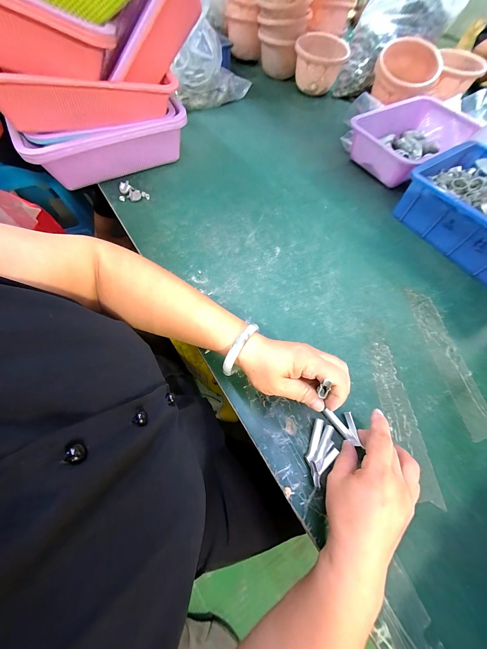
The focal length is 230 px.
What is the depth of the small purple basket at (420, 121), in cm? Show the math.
Edges: (350, 157), (480, 124)
Physical span ≈ 32.4 cm
Span in the image = √((480 - 350)² + (157 - 124)²) = 134 px
Distance from the camera = focal length × physical span / span in the image = 230 × 32.4 / 134 = 55.6 cm
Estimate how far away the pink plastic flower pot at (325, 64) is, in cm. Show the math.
Edges: (318, 31), (318, 96)
Physical span ≈ 19.5 cm
Span in the image = 96 - 31 = 65 px
Distance from the camera = focal length × physical span / span in the image = 230 × 19.5 / 65 = 69.0 cm
